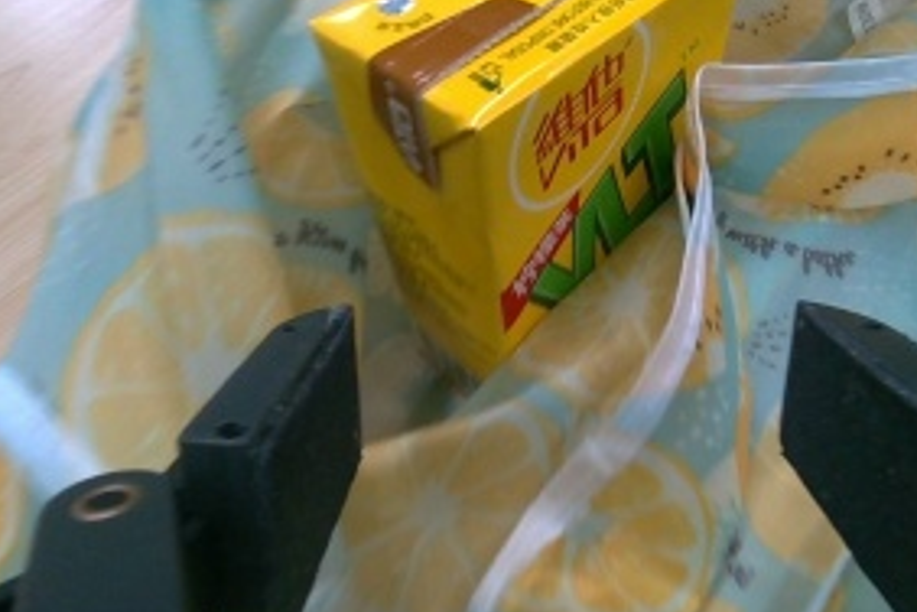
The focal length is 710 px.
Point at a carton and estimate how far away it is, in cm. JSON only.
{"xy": [512, 60], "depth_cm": 10.3}
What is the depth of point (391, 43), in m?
0.106
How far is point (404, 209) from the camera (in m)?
0.134
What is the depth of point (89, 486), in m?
0.067
